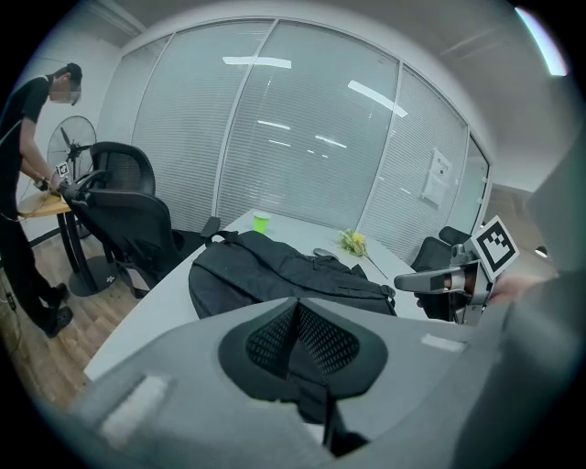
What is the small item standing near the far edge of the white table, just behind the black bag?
It is a bright green cup.
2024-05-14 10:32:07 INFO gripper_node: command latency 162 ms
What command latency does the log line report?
The log line reports a command latency of 162 ms.
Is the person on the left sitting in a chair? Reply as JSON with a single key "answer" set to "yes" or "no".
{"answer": "no"}
How far does the camera sit from the backpack at pixel (x=274, y=270)? I need it in cm. Number only.
32.4
What distance separates the point at (x=309, y=196) from the camera? I need it in cm. Number only.
94.6
Depth reading at the point at (x=354, y=123)? I need it in cm. Number only.
77.4
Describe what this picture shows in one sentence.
A wide-angle view of an office room shows a black bag, a green cup and some yellow flowers on a white table, with a gripper bearing a square black-and-white marker on the right and a person in dark clothes standing at a small table on the left.
